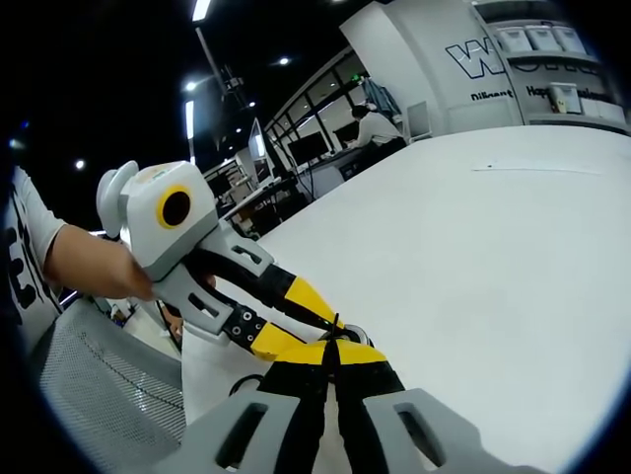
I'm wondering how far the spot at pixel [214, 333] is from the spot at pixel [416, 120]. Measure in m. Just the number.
2.300
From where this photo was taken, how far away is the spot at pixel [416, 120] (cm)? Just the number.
172.2
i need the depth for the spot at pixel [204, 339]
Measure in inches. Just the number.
4.2
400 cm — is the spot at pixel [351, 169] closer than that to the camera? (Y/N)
Y
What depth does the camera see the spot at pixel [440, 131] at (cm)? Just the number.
170.6
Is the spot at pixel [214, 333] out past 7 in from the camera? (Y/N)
N
